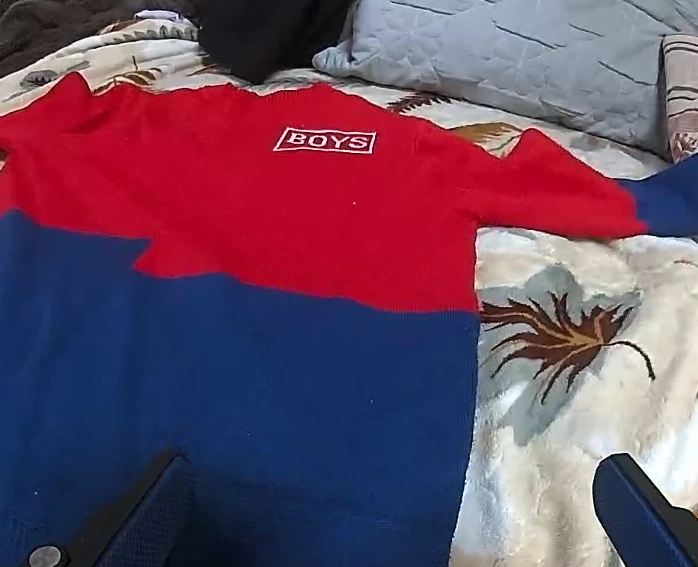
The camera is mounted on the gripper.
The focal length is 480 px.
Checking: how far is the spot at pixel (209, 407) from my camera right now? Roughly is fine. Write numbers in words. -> twenty centimetres
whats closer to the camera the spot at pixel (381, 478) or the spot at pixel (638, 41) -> the spot at pixel (381, 478)
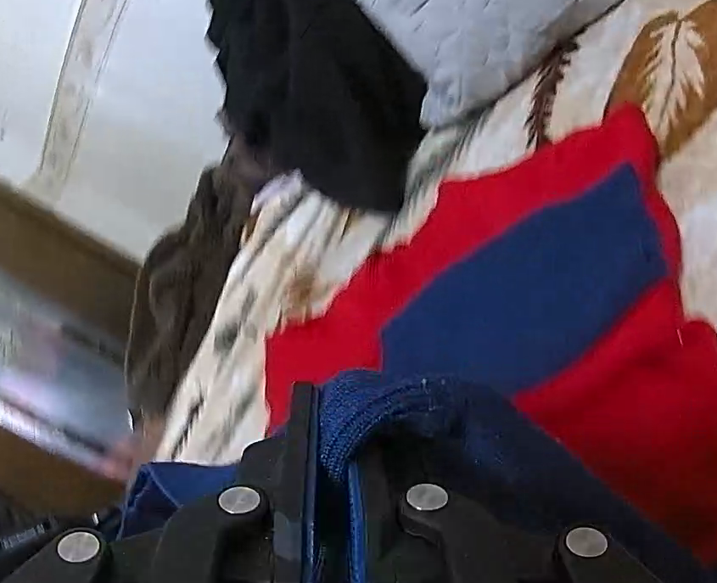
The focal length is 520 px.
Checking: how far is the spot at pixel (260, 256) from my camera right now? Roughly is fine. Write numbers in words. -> seventy-nine centimetres
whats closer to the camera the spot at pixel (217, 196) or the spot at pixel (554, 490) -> the spot at pixel (554, 490)
